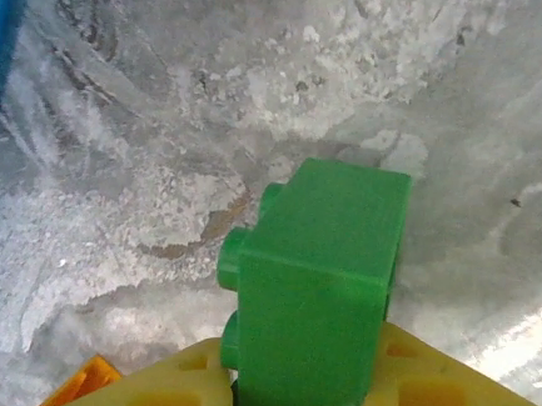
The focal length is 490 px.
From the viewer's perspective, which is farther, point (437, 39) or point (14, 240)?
point (14, 240)

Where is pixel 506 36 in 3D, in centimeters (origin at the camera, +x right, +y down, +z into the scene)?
(3.8, -2.7, 7.6)

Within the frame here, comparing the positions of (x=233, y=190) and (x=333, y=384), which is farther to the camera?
(x=233, y=190)

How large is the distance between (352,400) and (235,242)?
27 millimetres

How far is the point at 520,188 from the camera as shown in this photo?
8.5 cm

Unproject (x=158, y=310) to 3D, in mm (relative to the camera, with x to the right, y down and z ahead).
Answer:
(-31, 30, 139)

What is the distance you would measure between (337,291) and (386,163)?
4.0 centimetres

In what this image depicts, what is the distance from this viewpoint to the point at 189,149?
0.113 metres

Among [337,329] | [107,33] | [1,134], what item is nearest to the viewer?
[337,329]

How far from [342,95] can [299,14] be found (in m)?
0.017

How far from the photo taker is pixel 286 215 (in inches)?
2.82

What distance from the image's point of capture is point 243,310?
0.219 feet

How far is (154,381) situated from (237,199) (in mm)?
47

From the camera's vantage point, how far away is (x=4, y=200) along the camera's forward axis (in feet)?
0.491

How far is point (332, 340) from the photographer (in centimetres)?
6.4

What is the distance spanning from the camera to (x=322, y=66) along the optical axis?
0.091 metres

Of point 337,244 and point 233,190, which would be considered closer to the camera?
point 337,244

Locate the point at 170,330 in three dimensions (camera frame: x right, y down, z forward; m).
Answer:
(-0.028, 0.036, 0.140)

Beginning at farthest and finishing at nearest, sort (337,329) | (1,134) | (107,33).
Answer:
1. (1,134)
2. (107,33)
3. (337,329)

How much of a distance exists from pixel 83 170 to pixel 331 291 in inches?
3.61

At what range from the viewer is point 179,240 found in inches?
4.93

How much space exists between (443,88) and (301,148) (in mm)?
31

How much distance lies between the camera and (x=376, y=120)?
0.091m
